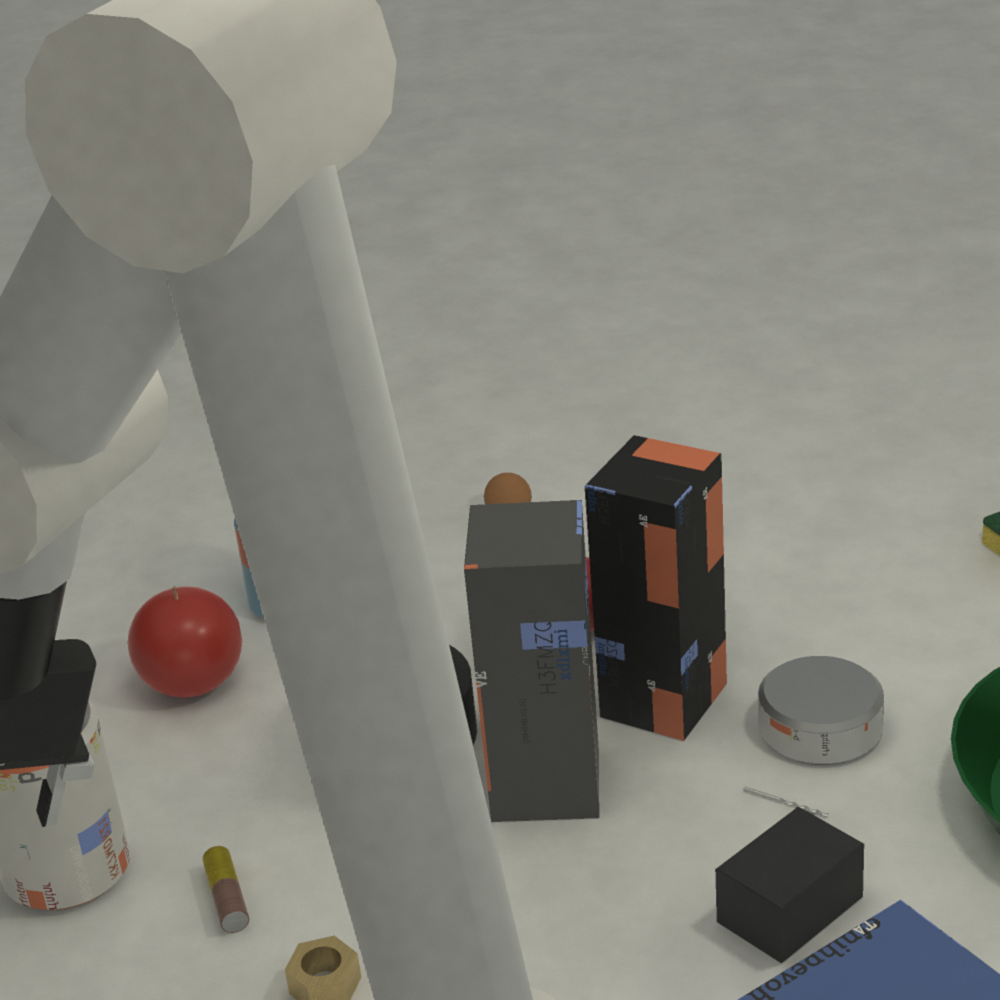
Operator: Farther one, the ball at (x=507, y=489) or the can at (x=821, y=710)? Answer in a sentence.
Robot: The farther one is the ball.
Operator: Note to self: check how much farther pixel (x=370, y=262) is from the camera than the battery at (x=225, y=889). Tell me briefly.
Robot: Around 0.85 meters deeper.
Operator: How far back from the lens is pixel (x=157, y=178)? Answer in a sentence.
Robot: Pixel (x=157, y=178) sits about 0.66 meters away.
